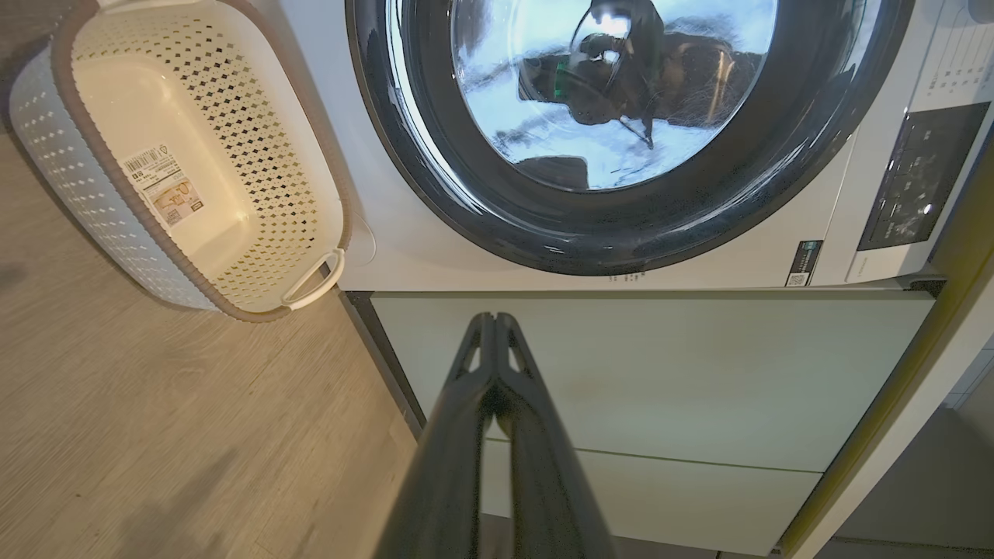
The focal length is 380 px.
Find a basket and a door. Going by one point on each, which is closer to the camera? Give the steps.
Basket: pixel (257, 179), depth ≈ 50.4 cm
Door: pixel (544, 232), depth ≈ 45.8 cm
Comparison: 45.8 < 50.4
Closer to the camera: door
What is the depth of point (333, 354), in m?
0.69
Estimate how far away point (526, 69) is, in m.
0.40
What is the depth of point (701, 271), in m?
0.47
